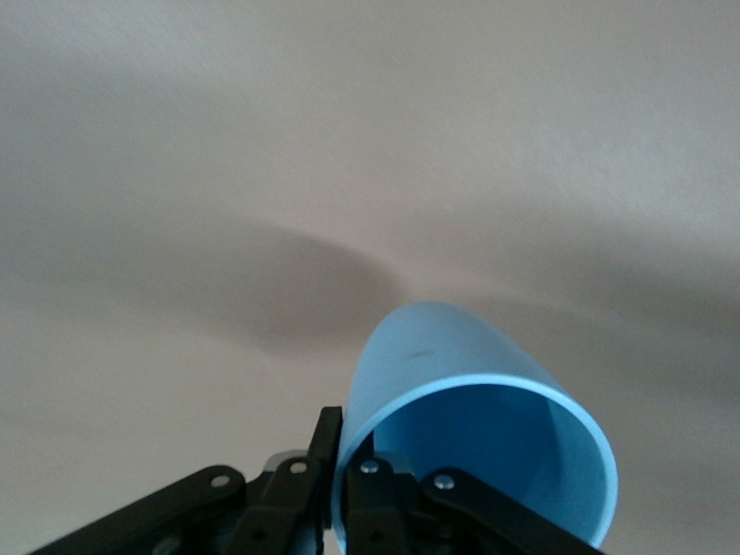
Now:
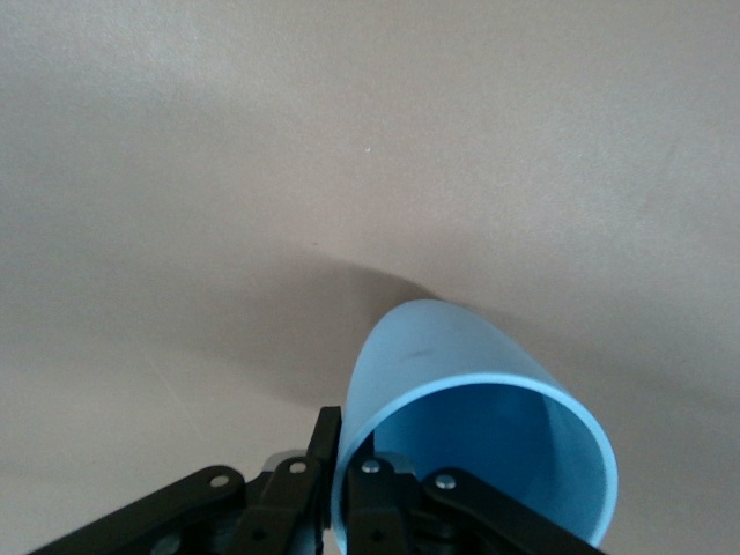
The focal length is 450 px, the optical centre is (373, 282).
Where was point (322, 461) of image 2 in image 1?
on the gripper
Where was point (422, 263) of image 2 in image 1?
[488, 290]
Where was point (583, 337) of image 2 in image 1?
[611, 342]
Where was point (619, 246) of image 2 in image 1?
[640, 273]
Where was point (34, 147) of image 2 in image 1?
[189, 212]
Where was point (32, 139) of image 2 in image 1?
[189, 206]
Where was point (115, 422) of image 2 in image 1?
[242, 420]
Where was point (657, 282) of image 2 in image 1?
[669, 299]
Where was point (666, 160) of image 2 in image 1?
[676, 207]
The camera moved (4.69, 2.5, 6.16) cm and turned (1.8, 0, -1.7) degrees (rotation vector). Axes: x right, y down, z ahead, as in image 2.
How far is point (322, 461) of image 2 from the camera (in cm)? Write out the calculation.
Match in image 1: it moves with the camera, so can't triangulate
Estimated depth: about 12.6 cm
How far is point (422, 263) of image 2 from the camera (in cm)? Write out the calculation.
Match in image 1: (488, 290)
Lens distortion: small
Without the rotation = (488, 290) rotated by (-1.8, 0, 1.7) degrees = (488, 308)
Disparity in x = 488 - 422 = 66 px
Pixels from centre = 488 - 373 = 115 px
Depth = (focal length * move right - pixels from centre * move ahead) / disparity = (450 * 4.69 - 115 * 6.16) / 66 = (2110.5 - 708.4) / 66 = 1402.1 / 66 = 21.2 cm
